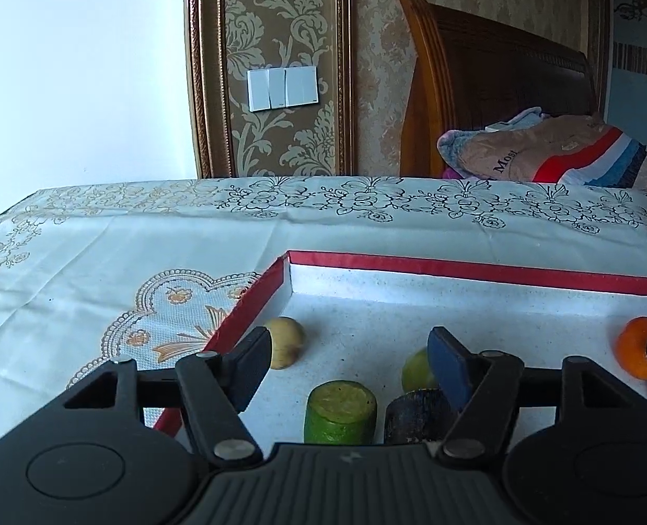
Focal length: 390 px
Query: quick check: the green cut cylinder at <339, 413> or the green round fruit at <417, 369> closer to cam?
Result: The green cut cylinder, I think.
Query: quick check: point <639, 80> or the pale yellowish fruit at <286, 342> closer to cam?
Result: The pale yellowish fruit at <286, 342>, I think.
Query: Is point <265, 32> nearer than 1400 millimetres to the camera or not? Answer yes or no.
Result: Yes.
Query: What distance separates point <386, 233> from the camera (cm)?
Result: Depth: 36.6 centimetres.
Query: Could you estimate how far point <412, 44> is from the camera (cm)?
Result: That's 102.1 centimetres.
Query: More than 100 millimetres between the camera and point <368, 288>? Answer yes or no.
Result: Yes.
